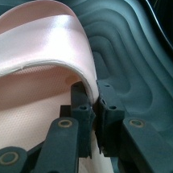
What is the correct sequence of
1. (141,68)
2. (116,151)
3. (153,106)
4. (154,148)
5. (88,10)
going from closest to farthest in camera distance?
(154,148), (116,151), (153,106), (141,68), (88,10)

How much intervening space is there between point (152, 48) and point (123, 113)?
7.03 inches

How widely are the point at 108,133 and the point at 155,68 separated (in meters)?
0.162

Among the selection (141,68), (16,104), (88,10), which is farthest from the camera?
(88,10)

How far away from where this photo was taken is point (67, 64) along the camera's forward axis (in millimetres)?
89

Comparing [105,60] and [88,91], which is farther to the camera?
[105,60]

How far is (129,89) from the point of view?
20.5cm

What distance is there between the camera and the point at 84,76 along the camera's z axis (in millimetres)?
92

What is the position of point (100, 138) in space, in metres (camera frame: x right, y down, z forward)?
(0.007, 0.025, 0.085)

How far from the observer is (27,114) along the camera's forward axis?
143 mm

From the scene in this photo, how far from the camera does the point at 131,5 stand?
0.857 ft

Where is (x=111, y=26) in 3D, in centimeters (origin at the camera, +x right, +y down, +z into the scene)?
(3.3, -8.1, 24.2)

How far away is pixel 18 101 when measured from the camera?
14.9 cm

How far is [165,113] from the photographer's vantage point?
0.640ft

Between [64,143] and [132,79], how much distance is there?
0.546ft

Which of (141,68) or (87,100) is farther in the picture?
(141,68)

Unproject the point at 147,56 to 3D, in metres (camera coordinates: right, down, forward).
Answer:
(0.077, -0.038, 0.228)

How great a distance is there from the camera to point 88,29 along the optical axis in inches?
9.26

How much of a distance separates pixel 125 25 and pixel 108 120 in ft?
0.655

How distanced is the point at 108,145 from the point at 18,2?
0.684 feet

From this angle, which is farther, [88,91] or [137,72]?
[137,72]

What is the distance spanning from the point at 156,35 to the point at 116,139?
0.662ft

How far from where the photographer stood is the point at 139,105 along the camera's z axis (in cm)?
19.7
